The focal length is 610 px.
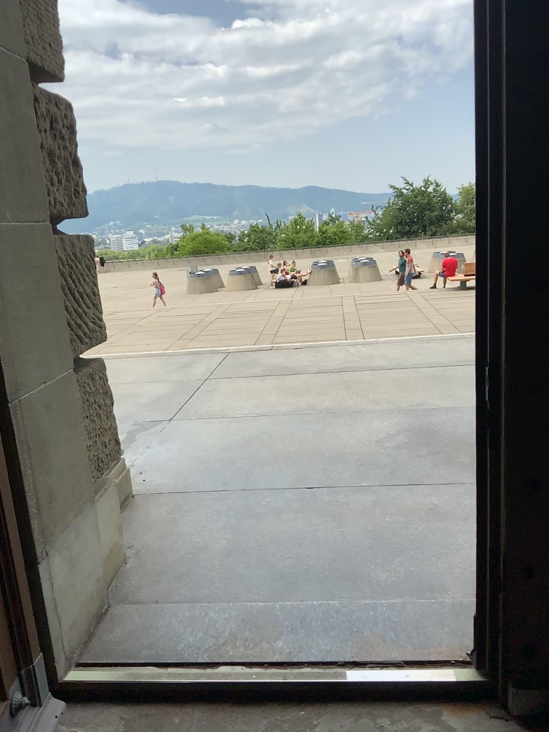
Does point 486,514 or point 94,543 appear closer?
point 486,514

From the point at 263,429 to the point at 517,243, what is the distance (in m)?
3.14

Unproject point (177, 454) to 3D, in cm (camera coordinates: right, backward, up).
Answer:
(-64, -397, -59)

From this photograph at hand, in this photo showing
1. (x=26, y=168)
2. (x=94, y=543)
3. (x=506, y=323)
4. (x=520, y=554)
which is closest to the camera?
(x=506, y=323)

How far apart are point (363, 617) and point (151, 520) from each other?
50.7 inches

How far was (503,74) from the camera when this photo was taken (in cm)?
139

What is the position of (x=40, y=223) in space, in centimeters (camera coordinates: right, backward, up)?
(-77, -198, 46)

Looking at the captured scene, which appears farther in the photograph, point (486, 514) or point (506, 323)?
point (486, 514)

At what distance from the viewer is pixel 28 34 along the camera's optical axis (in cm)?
203

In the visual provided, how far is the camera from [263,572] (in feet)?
8.34

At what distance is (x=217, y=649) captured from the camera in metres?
2.06

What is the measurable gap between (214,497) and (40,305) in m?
1.67

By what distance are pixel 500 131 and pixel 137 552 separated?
2.24 meters

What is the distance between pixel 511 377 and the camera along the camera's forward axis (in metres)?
1.54

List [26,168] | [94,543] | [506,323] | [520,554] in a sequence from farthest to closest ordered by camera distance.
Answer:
[94,543]
[26,168]
[520,554]
[506,323]

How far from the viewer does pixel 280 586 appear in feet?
7.96

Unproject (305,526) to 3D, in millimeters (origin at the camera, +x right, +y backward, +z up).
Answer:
(145, -2904, -773)

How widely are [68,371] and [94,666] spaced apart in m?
0.99

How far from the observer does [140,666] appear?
2.01 m

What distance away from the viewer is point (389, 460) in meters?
3.64

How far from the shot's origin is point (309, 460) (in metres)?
3.75

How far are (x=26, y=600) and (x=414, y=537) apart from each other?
1.65 metres

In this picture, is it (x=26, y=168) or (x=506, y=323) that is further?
(x=26, y=168)
